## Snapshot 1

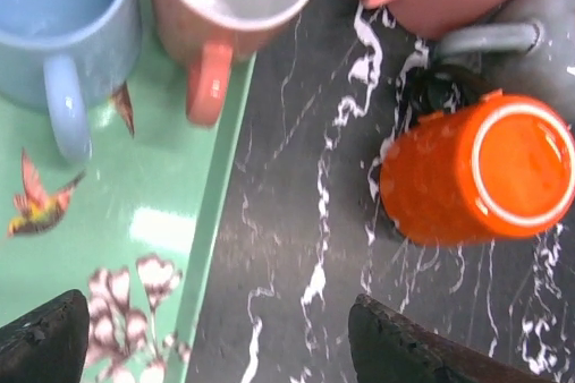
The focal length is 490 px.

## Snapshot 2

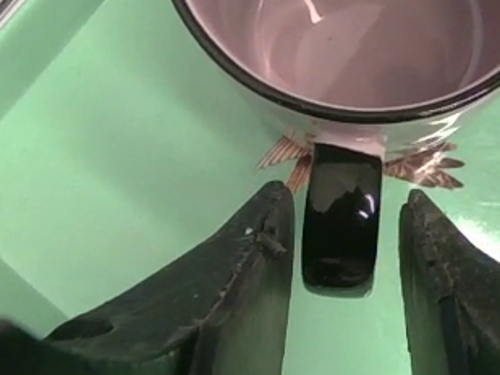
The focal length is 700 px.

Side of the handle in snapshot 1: left.
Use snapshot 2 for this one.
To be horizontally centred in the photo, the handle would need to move left.
